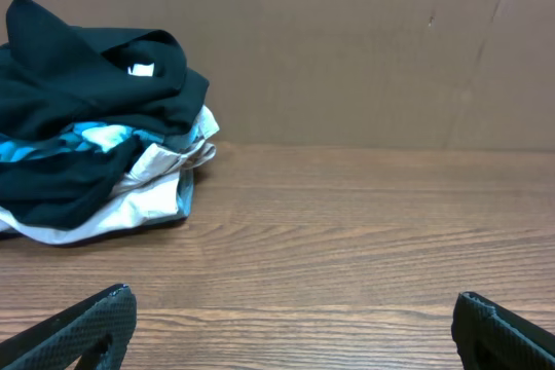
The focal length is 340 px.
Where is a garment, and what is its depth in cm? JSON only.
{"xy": [52, 81], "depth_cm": 31.4}
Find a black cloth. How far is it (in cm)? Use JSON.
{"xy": [52, 189], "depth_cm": 30.6}
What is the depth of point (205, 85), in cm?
41.4
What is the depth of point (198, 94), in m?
0.375
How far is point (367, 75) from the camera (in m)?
0.558
